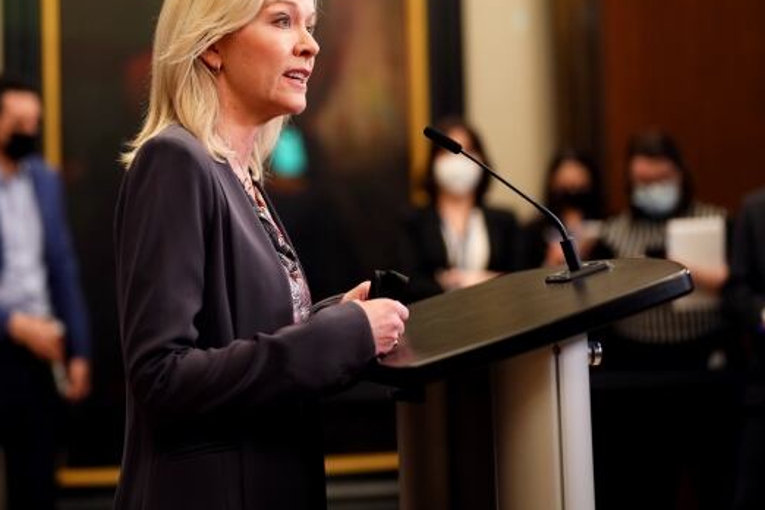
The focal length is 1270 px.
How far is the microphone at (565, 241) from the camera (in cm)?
161.7
